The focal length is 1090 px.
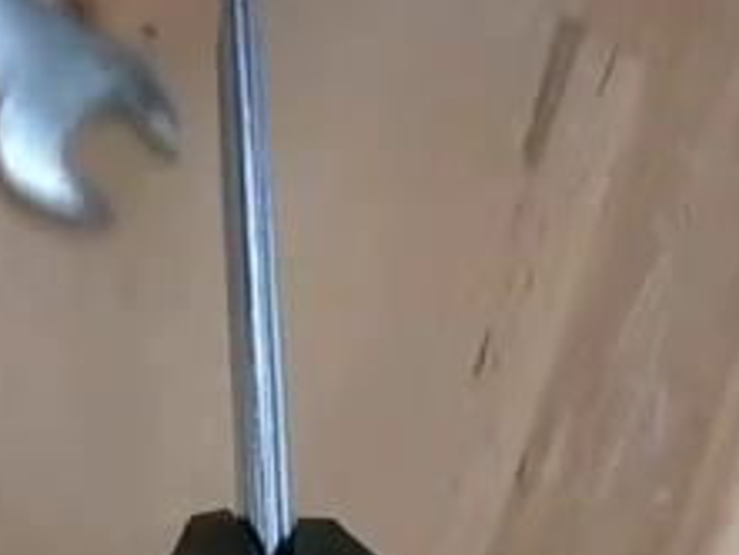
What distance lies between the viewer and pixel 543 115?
17.4 cm

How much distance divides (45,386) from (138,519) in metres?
0.020

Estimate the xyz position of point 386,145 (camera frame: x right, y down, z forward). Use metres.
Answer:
(0.002, -0.018, 0.160)

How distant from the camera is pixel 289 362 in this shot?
144mm

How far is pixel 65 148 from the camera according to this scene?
0.448 ft

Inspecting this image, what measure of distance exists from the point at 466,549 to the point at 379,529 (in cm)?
1.4

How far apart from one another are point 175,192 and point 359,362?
0.111ft

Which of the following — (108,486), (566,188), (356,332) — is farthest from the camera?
(566,188)

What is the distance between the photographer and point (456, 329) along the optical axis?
0.518ft

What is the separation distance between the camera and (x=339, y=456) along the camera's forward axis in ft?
0.474

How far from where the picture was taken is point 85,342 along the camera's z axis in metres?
0.132

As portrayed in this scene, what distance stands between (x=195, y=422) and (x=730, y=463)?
87mm

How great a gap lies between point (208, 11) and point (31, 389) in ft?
0.192

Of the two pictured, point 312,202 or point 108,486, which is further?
point 312,202

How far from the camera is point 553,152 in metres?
0.173

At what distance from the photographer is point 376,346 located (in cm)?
15.1

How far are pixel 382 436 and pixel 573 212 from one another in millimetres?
48

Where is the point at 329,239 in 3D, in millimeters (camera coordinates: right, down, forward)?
(-6, -5, 152)

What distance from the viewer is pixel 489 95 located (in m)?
0.170

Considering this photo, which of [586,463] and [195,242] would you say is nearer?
[195,242]

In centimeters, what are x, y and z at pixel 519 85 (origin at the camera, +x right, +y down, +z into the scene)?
(2.2, -2.8, 17.3)

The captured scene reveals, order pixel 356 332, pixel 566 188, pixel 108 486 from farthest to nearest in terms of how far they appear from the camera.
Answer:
pixel 566 188 → pixel 356 332 → pixel 108 486
